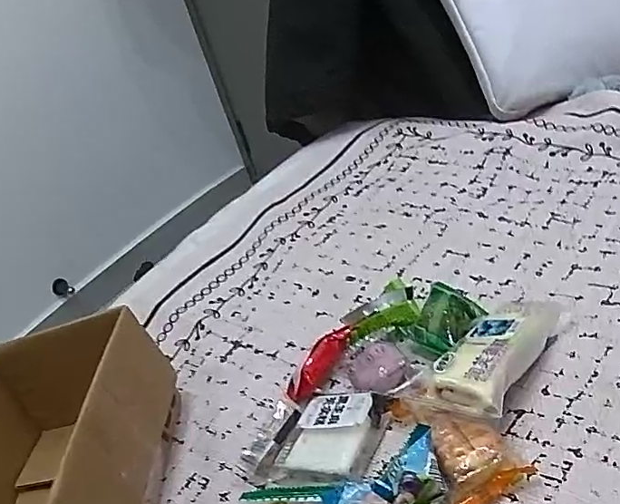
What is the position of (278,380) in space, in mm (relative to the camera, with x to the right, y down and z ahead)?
(-23, 93, 489)

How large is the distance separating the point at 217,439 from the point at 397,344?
0.14 meters

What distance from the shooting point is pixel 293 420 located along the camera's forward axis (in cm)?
42.7

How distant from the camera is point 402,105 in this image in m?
0.79

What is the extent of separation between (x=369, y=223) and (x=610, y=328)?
267 mm

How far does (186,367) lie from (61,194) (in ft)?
3.68

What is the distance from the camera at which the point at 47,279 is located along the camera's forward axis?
1.53m

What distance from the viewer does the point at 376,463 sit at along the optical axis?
1.279 feet

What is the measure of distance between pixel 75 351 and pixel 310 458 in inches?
8.21

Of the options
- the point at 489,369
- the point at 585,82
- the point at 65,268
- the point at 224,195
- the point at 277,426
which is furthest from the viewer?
the point at 224,195

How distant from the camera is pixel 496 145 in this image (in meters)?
0.65

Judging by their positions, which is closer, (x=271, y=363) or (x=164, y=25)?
(x=271, y=363)

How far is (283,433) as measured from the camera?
41.8 cm

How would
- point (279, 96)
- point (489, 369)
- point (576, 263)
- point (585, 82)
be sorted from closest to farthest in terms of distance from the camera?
point (489, 369), point (576, 263), point (585, 82), point (279, 96)

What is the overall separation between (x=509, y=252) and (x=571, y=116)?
0.21m

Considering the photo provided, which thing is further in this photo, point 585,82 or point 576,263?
point 585,82

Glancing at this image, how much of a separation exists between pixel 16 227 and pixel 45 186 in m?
0.12

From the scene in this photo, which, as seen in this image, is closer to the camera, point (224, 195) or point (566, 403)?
point (566, 403)

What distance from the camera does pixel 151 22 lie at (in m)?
1.62

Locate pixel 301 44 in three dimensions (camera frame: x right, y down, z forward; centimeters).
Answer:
(-1.3, -24.9, 78.5)

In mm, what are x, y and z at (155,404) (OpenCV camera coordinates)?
(-108, 103, 450)

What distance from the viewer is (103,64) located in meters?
1.55

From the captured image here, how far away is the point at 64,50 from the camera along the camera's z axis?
57.93 inches
